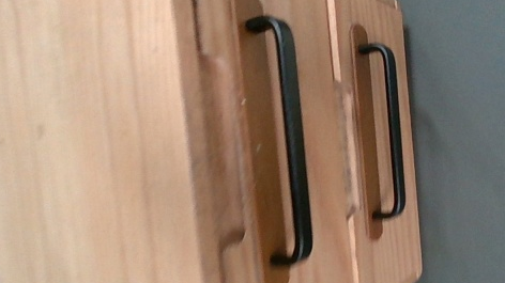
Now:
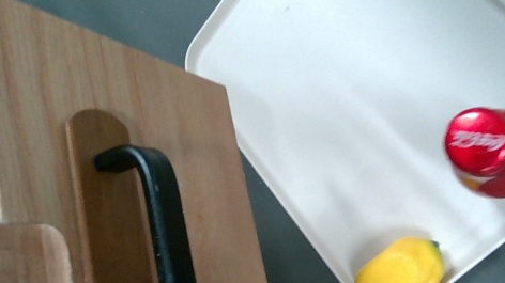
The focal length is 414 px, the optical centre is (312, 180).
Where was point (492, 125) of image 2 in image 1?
out of view
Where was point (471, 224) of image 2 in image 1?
out of view
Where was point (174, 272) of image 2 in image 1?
moved
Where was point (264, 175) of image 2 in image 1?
out of view
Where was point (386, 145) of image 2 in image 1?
out of view
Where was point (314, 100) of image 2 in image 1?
out of view
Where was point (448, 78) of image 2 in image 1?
out of view
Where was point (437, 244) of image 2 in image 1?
out of view
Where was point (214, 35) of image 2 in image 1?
out of view
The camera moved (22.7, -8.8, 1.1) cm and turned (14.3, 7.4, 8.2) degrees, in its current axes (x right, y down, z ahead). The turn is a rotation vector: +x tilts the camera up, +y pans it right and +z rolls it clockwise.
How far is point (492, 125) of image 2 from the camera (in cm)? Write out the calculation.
Match in image 1: out of view, so can't triangulate
Depth by eye ≈ 22.9 cm
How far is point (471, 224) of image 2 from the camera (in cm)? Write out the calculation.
Match in image 1: out of view, so can't triangulate
Depth by eye ≈ 34.4 cm
